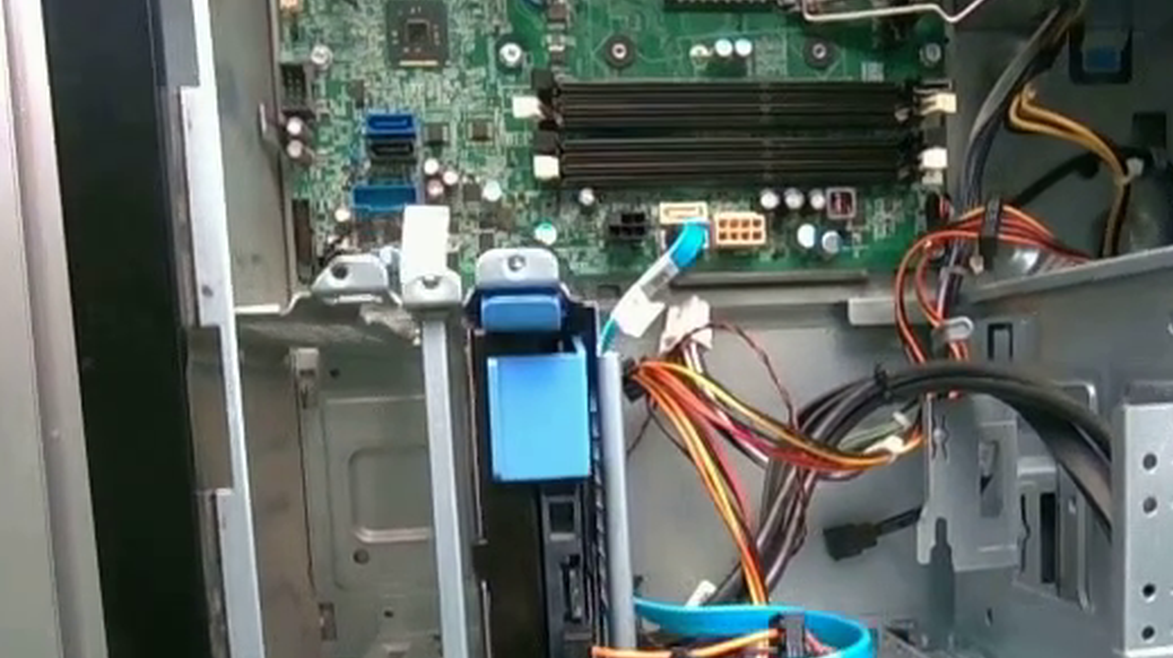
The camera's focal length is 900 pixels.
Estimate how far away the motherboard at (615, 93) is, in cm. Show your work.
Actual size ≈ 22.6 cm
Opposite edges: (281, 93), (920, 93)
Size in pixels = 920 − 281 = 639 px
Distance = focal length × actual size ÷ size in pixels = 900 × 22.6 ÷ 639 = 31.8 cm
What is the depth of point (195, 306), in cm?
17.0
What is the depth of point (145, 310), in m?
0.16
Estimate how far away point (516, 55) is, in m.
0.31
